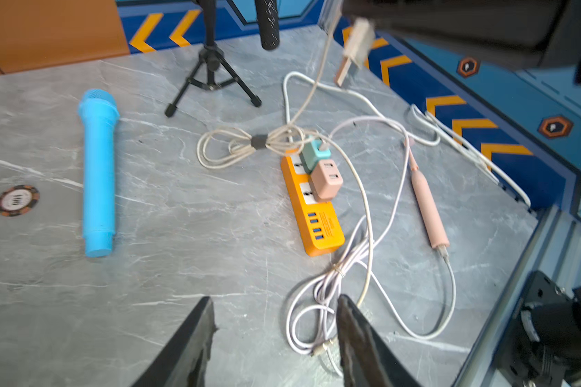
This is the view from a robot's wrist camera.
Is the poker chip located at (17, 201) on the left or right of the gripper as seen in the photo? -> My answer: left.
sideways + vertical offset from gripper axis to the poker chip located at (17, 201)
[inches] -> To center the poker chip located at (17, 201) on the tool axis, the gripper moves 12.4 inches left and 2.6 inches down.
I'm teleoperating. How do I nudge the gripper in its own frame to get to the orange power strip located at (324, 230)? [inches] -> You'd move 2.6 inches right, 4.7 inches down and 7.5 inches forward.
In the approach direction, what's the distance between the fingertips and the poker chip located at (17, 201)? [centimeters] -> Still 17.8 centimeters.
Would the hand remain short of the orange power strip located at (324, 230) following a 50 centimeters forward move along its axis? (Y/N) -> N
